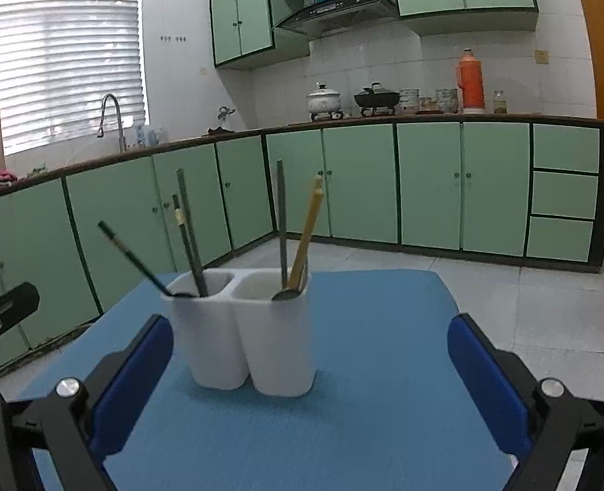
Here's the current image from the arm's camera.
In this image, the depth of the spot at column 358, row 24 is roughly 1.99 m.
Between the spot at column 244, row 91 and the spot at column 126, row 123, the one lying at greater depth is the spot at column 244, row 91.
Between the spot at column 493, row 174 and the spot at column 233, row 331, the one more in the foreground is the spot at column 233, row 331.
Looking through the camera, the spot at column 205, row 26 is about 2.20 m away.
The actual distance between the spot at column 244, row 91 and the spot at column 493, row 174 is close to 2.15 m.
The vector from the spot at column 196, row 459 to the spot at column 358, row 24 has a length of 2.53 m.
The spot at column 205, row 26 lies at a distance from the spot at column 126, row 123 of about 1.08 m.
